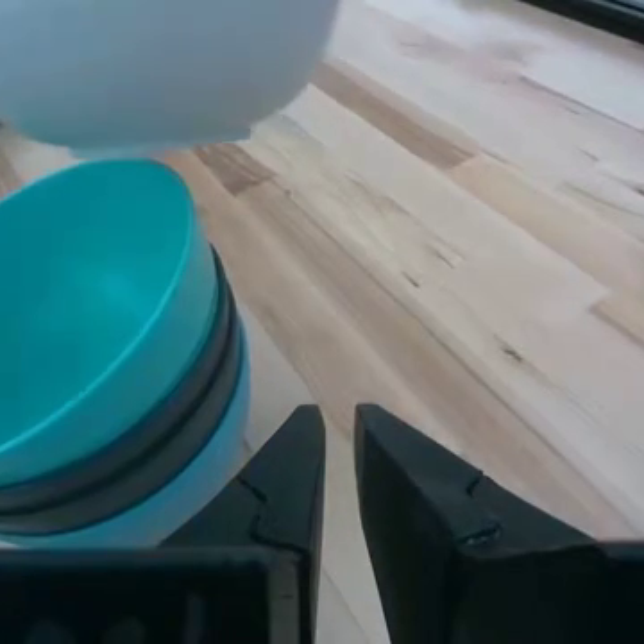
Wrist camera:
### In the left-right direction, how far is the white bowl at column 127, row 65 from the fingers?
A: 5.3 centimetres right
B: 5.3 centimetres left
B

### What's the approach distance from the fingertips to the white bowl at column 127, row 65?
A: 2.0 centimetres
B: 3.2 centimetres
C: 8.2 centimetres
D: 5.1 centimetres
C

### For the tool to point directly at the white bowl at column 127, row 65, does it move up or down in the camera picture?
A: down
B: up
B

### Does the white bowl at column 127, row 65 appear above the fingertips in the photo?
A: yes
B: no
A

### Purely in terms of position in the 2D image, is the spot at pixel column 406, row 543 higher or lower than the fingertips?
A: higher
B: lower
B

